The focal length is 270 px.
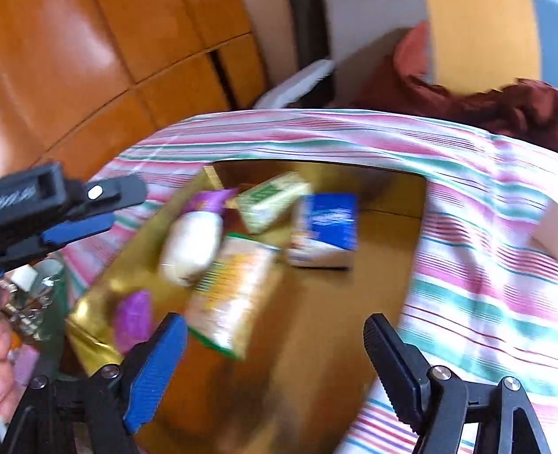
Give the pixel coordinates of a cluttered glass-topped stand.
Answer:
(42, 304)

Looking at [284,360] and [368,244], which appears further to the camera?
[368,244]

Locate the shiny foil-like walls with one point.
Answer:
[93,331]

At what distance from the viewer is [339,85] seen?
2.947 feet

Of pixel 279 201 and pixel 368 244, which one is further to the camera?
pixel 279 201

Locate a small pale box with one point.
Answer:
[556,231]

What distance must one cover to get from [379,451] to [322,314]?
112 mm

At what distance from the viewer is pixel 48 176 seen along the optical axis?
70 millimetres

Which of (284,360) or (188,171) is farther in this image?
(188,171)

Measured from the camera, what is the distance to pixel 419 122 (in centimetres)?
35.9

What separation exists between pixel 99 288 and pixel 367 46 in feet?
3.228

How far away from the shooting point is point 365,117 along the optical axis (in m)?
0.407

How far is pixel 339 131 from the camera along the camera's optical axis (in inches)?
15.49

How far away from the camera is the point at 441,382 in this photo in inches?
2.42

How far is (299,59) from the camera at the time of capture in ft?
3.213

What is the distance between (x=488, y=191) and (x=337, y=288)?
0.676ft

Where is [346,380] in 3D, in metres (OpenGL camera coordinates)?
(0.046, -0.102, -0.158)

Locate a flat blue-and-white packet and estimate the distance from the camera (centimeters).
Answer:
[325,229], 21.8 centimeters

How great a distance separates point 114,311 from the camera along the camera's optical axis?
25.0 cm

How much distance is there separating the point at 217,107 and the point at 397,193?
105.3 cm

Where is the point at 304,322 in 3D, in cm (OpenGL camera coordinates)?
(1.9, -7.3, -19.9)
